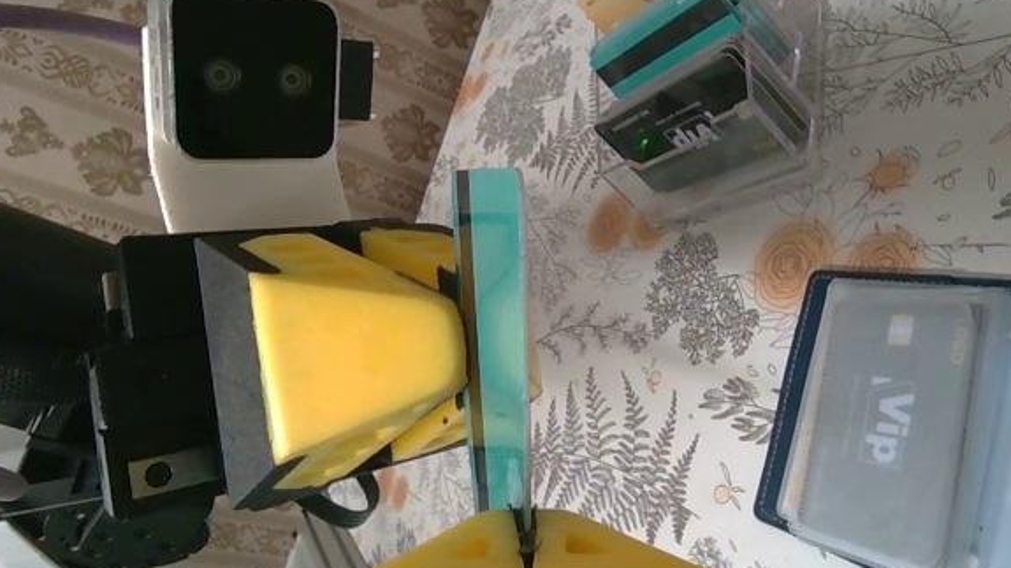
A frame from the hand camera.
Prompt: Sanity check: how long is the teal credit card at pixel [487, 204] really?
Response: 1.7 inches.

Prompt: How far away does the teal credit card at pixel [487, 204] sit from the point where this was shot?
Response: 3.2 inches.

